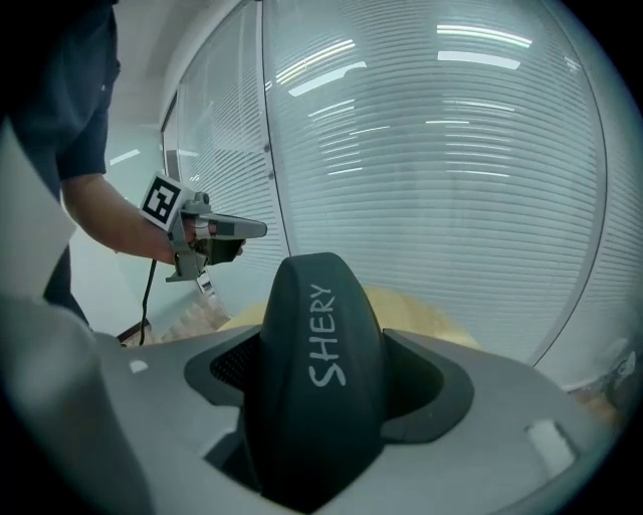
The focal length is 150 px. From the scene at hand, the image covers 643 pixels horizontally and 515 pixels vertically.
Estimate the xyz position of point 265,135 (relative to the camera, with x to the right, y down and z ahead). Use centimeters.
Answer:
(-19.0, -40.3, 40.8)

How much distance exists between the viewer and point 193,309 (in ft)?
4.839

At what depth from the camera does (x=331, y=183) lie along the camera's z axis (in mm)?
387

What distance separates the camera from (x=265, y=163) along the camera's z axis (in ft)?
1.488

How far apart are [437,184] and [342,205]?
236 mm

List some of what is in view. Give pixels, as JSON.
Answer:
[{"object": "dark glasses case", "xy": [316, 403]}]

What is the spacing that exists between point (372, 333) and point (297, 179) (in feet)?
1.488

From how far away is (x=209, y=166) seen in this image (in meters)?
0.624

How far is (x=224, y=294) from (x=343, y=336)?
1.289 metres

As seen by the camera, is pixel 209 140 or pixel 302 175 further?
pixel 209 140

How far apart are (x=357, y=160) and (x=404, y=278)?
1.066ft

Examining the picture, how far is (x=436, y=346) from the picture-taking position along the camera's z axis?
0.239 feet

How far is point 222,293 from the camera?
42.79 inches

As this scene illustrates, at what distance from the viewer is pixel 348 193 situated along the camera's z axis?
0.375 meters

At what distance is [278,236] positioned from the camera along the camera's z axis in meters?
0.553

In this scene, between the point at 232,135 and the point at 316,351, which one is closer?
the point at 316,351

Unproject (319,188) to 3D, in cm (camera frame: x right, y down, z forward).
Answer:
(-0.9, -19.3, 40.9)

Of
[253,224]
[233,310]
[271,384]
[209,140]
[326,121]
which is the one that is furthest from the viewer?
[233,310]
